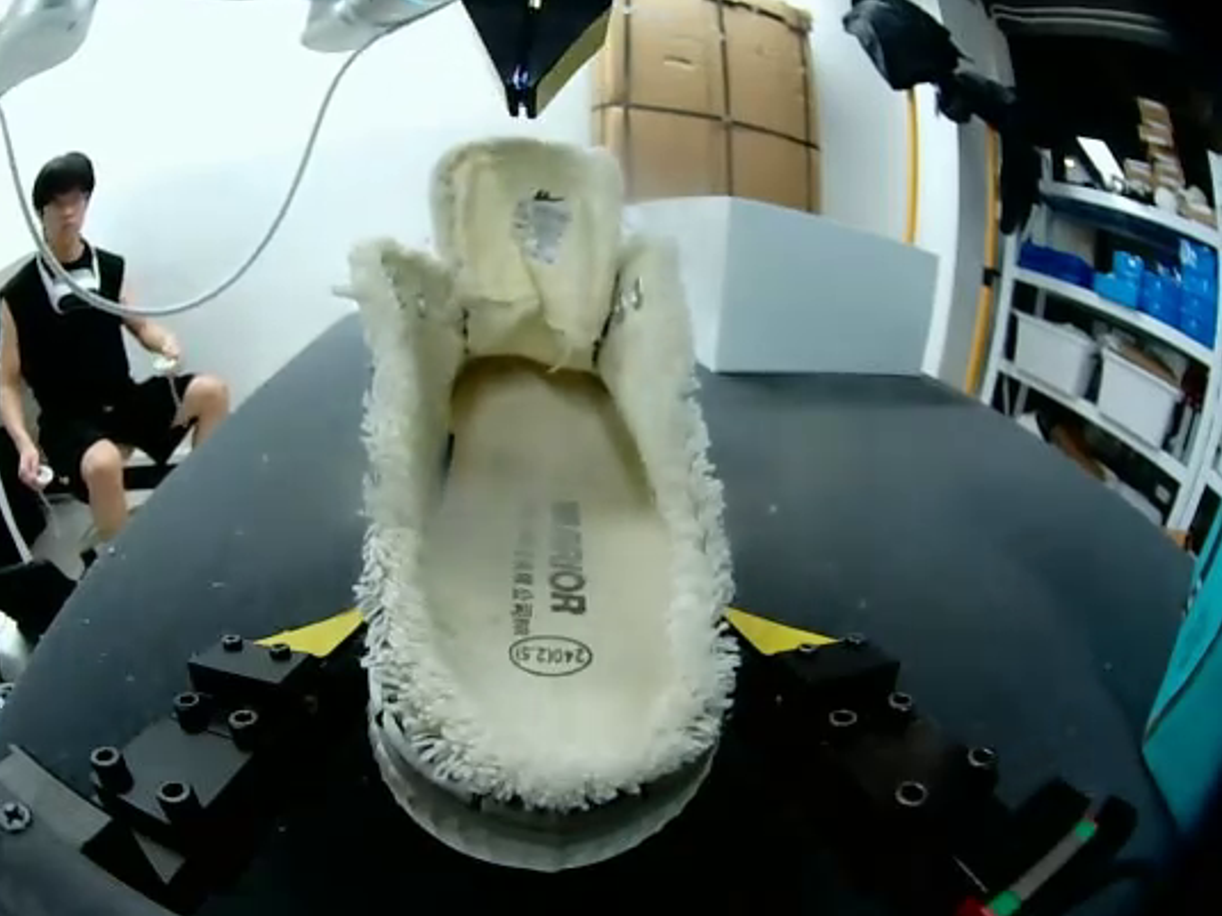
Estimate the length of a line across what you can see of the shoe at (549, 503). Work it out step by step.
Real size: about 7.0 cm
Endpoints: (369, 516), (720, 491)
Size in pixels = sqrt((720 - 369)^2 + (516 - 491)^2) = 352 px
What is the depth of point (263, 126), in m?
1.15
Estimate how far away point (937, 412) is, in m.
0.32
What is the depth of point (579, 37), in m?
0.10
